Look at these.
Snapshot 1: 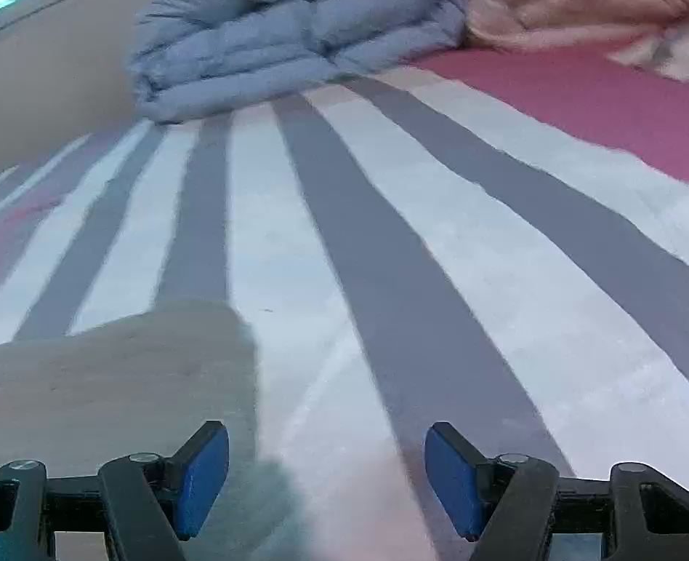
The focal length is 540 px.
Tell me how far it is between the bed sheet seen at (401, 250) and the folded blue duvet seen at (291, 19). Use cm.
about 62.4 cm
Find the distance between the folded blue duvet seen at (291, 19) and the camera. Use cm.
about 75.0 cm
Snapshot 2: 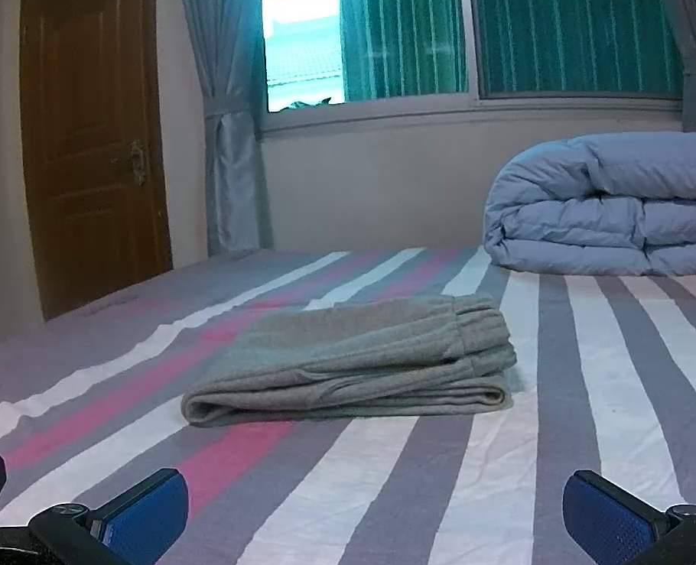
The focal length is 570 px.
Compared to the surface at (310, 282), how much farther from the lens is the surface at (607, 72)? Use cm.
about 63.2 cm
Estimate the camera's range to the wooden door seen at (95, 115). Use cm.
about 212.7 cm
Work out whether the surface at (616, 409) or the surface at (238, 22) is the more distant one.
the surface at (238, 22)
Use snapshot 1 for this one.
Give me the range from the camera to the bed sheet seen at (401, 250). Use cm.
about 26.5 cm
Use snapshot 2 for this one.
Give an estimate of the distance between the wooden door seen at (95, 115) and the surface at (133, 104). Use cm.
about 19.5 cm
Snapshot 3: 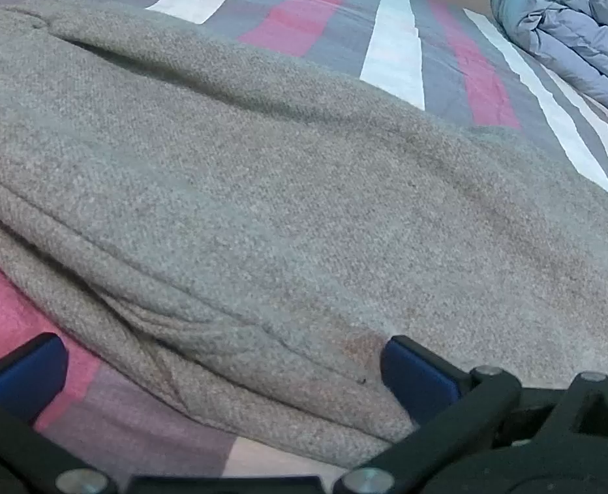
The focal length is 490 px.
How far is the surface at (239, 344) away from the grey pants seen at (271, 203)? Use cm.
about 6.0 cm
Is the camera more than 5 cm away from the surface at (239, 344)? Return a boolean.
true
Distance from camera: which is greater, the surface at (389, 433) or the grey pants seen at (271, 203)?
the grey pants seen at (271, 203)
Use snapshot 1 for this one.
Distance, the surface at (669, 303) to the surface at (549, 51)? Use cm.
about 63.0 cm
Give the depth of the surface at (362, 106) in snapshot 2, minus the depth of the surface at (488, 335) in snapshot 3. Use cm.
175.6 cm
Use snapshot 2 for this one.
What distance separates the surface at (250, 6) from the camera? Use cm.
about 186.2 cm
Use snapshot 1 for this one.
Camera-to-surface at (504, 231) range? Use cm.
about 26.1 cm
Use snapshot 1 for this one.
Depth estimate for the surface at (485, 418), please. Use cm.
about 16.3 cm
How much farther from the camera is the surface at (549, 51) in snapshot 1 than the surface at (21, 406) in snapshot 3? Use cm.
59.9 cm
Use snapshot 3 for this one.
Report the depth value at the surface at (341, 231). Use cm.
about 16.8 cm
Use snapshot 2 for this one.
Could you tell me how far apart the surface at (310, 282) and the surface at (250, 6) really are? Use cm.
about 129.1 cm
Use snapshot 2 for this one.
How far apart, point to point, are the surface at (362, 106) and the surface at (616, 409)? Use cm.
about 166.1 cm
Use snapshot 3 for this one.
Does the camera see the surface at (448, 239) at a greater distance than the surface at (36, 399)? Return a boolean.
true
